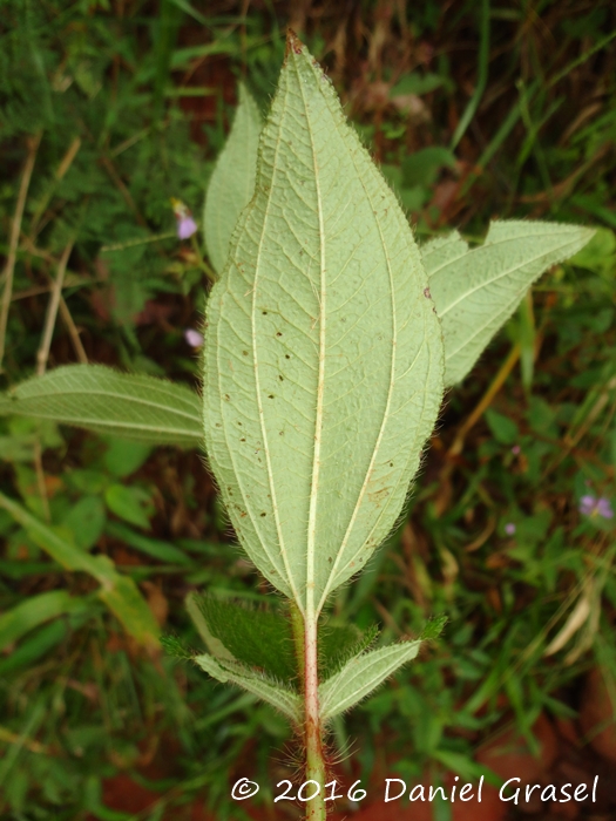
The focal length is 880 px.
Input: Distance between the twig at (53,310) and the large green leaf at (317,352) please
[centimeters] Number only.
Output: 14.2
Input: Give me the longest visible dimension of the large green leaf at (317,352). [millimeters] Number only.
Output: 88
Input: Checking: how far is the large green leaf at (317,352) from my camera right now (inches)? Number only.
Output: 5.4
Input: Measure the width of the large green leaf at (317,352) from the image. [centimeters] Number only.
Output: 3.7
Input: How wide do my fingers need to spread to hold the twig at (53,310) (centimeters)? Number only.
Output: 0.3
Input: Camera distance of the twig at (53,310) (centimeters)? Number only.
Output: 25.6
